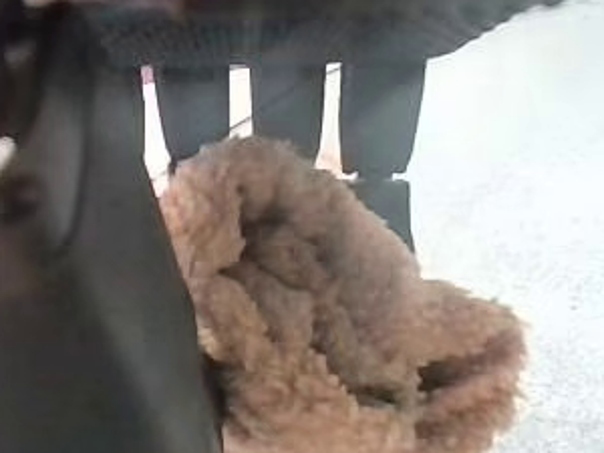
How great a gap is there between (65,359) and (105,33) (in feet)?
0.126

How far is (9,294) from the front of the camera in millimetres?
60

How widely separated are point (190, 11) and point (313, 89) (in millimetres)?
34

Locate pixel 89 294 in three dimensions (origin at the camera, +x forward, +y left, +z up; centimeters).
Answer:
(6.6, 2.4, -0.8)

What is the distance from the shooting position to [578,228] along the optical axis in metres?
0.625

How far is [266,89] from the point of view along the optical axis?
0.094 m

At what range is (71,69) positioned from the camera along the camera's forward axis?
0.062 meters

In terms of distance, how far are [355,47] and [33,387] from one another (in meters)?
0.057

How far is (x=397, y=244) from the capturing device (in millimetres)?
101

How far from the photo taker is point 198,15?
0.218ft

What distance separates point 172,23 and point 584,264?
59.1cm

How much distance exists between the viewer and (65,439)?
0.241 feet

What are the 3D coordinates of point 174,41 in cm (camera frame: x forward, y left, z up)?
(7.2, 1.5, 2.2)

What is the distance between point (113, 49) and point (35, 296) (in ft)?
0.103

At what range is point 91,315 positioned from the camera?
0.067m

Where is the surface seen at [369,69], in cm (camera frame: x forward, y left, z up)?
(9.5, -1.0, 2.4)

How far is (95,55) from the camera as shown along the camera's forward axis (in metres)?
0.065
